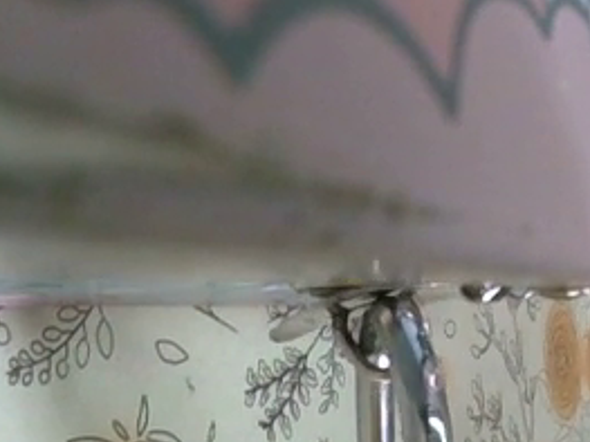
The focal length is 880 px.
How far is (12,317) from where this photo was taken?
10.4cm

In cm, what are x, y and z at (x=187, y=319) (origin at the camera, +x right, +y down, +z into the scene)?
(-1.5, 1.4, 12.8)

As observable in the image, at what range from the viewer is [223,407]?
0.435ft

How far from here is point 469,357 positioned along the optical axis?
0.210m

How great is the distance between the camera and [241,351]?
13.8 cm

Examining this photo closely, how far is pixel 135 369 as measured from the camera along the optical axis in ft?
0.390

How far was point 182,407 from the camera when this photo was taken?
125 mm

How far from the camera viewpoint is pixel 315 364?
154 mm

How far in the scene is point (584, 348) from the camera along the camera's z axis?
0.969ft

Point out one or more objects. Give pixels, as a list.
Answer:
- shackle [409,371]
